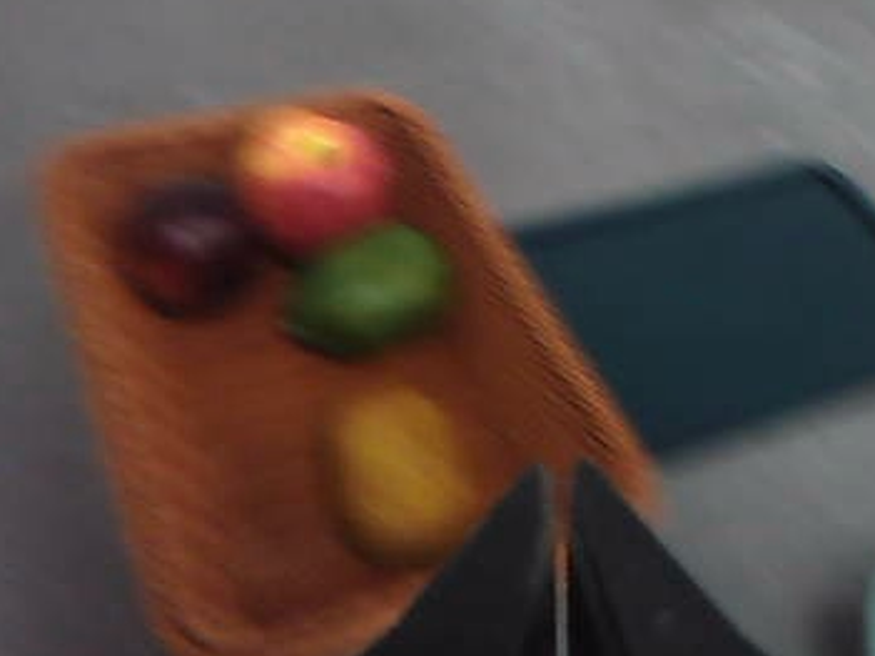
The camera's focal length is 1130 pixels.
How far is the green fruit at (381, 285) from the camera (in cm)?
52.0
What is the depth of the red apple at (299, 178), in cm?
54.2
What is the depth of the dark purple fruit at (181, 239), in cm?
52.3
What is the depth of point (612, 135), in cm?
72.6
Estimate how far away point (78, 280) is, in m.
0.492
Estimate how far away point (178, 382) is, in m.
0.516
